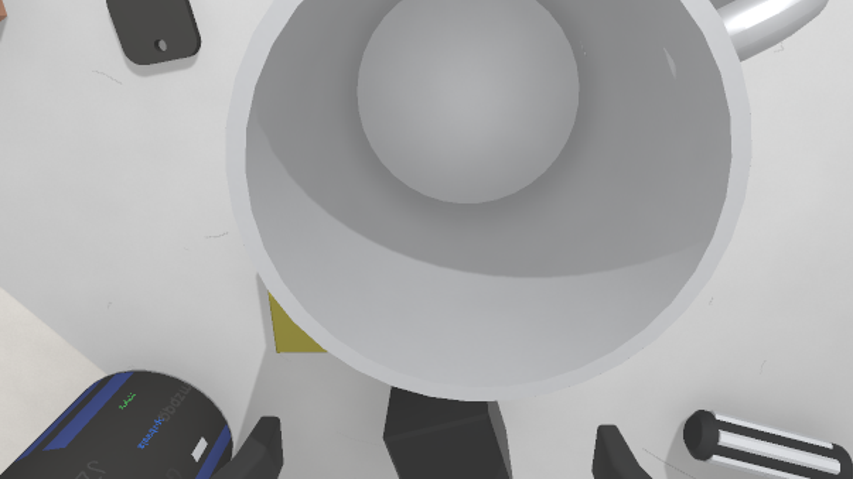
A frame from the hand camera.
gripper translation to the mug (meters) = 0.020 to the right, 0.077 up, 0.051 forward
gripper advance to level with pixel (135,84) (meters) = 0.055
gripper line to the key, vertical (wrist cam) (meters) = 0.124 up
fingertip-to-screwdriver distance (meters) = 0.136
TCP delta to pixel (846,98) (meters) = 0.139 to the right, 0.098 up, 0.055 forward
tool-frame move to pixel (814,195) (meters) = 0.136 to the right, 0.064 up, 0.055 forward
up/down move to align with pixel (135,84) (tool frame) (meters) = 0.103 up
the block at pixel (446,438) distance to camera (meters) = 0.194
